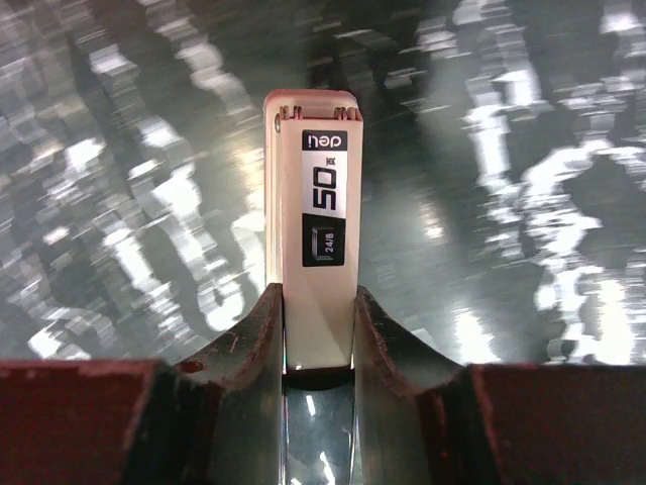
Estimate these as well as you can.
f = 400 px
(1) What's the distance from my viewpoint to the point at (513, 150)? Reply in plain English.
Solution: From the lens, the point at (513, 150) is about 6.6 inches away.
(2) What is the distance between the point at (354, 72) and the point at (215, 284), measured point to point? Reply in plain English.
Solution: The point at (354, 72) and the point at (215, 284) are 5.2 inches apart.
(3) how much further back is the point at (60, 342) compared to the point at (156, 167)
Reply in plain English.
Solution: Depth-wise, the point at (60, 342) exceeds the point at (156, 167) by 2.7 inches.
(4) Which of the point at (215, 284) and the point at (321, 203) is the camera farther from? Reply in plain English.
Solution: Between the point at (215, 284) and the point at (321, 203), the one lying at greater depth is the point at (215, 284).
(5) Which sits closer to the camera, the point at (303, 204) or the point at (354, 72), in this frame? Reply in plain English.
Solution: Of the point at (303, 204) and the point at (354, 72), the one in front from the camera's view is the point at (303, 204).
